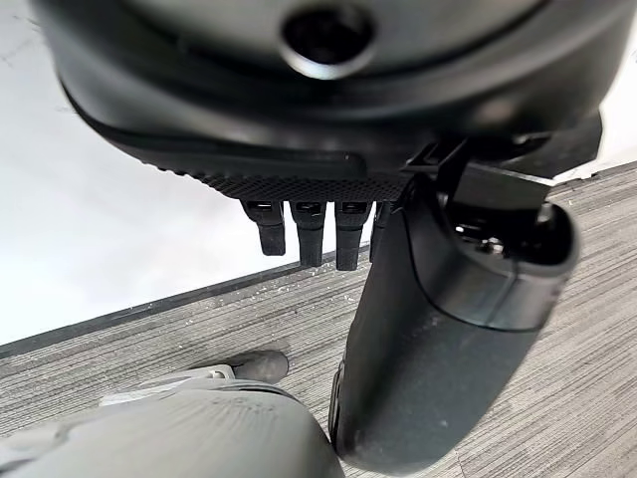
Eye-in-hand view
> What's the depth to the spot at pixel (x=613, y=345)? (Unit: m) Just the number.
0.793
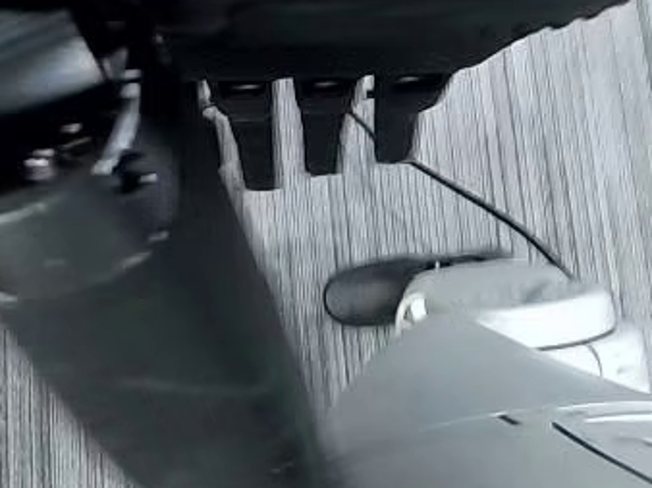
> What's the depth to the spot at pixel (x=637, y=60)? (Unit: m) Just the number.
0.592
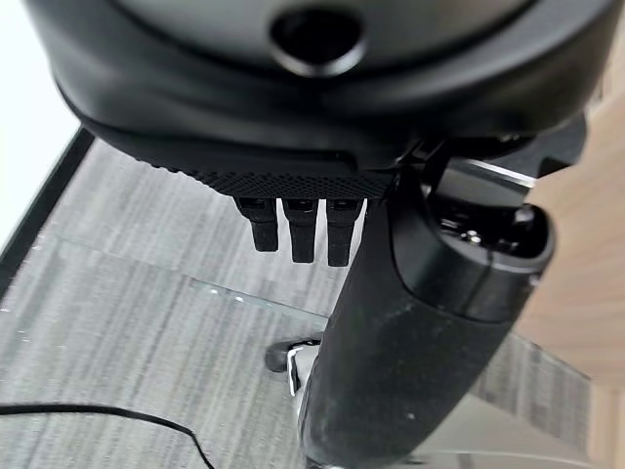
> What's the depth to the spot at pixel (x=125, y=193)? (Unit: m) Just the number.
0.618
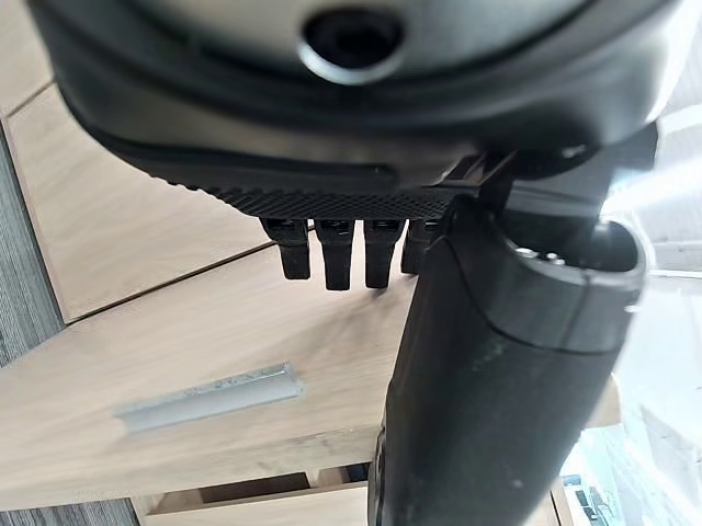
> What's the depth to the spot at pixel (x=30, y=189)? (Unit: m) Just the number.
0.599
